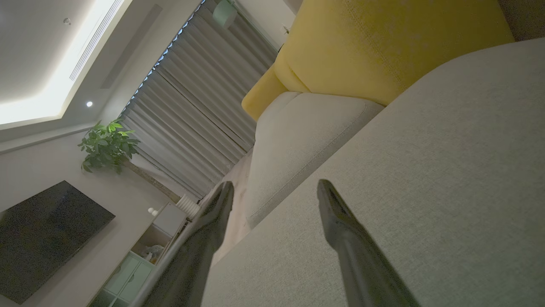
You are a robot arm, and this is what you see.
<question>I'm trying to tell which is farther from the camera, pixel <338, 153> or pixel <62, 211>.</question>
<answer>Pixel <62, 211>.</answer>
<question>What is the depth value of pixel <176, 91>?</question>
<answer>Approximately 3474 millimetres.</answer>
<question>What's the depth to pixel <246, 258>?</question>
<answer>Approximately 400 millimetres.</answer>
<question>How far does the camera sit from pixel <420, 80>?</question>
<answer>Approximately 412 millimetres.</answer>
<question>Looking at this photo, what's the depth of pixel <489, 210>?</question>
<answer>Approximately 162 millimetres.</answer>
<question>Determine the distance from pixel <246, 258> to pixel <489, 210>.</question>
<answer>Approximately 354 millimetres.</answer>
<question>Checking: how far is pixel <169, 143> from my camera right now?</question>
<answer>Approximately 3766 millimetres.</answer>
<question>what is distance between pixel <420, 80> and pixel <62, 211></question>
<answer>Approximately 3148 millimetres.</answer>
